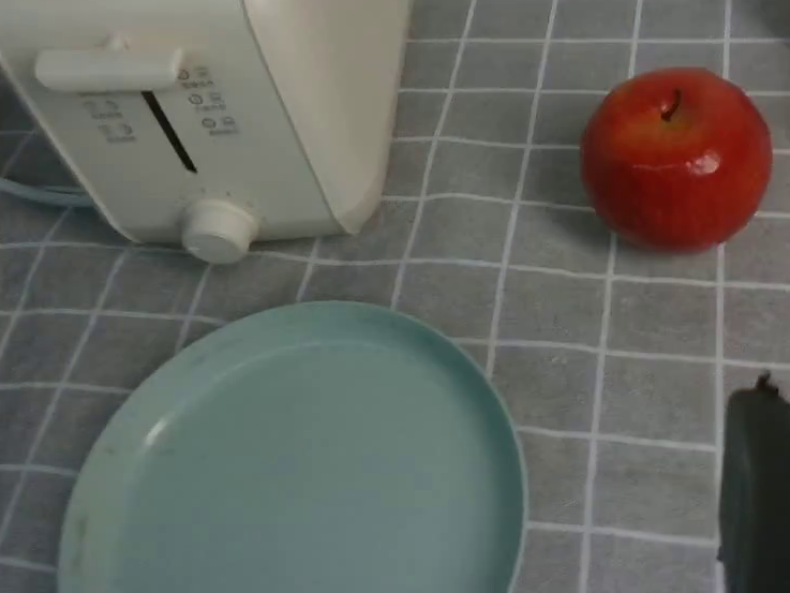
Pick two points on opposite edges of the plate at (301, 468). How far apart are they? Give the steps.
True span ~ 18.2 cm
Opposite edges: (93, 447), (518, 447)
Apparent span = 518 - 93 = 425 px
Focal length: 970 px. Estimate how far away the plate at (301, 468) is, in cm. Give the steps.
Distance from the camera = focal length * true span / apparent span = 970 * 18.2 / 425 = 41.5 cm
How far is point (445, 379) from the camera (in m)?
0.417
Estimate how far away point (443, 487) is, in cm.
39.0
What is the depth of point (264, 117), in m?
0.388
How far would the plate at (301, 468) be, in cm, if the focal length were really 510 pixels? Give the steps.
Distance from the camera = focal length * true span / apparent span = 510 * 18.2 / 425 = 21.8 cm
